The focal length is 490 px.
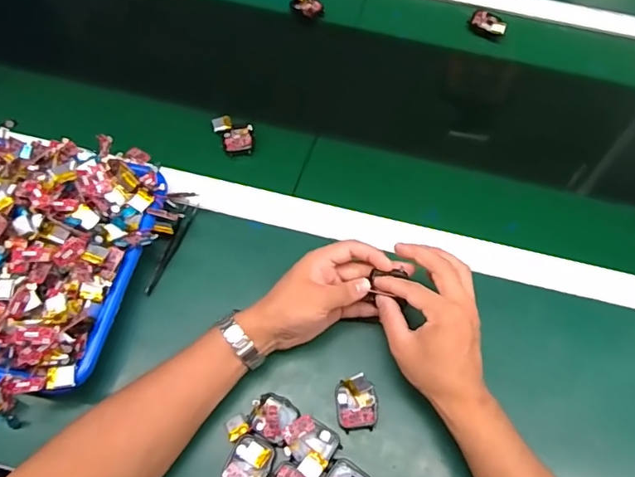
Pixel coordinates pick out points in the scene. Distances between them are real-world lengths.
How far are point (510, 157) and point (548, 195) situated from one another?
586 mm

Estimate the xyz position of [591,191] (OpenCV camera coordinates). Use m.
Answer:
(0.540, -0.093, 0.936)

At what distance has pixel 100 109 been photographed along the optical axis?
75.9 centimetres

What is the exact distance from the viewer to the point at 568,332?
515 millimetres

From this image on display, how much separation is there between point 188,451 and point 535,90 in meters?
0.98

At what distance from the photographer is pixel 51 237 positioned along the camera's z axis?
477 mm

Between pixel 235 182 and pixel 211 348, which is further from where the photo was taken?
pixel 235 182

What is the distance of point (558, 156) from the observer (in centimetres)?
105.7

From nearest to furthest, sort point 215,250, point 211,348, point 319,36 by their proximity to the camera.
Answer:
point 211,348 < point 215,250 < point 319,36

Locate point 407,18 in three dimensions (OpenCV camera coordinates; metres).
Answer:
(0.132, -0.318, 0.723)

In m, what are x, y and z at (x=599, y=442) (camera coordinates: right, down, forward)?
(0.274, 0.198, 0.448)

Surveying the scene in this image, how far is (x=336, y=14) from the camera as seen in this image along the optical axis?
72.1 cm

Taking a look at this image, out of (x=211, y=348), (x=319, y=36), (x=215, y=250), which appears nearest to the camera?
(x=211, y=348)

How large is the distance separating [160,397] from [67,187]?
23.1 centimetres

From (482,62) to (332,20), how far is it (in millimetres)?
494

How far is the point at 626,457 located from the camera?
43.6 cm

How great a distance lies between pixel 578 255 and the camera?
21.42 inches

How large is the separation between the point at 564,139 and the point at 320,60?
0.61 metres

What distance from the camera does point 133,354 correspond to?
504 millimetres

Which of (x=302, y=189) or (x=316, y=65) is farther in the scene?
(x=316, y=65)

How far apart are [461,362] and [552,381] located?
177mm

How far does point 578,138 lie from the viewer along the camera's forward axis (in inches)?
40.48

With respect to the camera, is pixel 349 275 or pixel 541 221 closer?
pixel 349 275
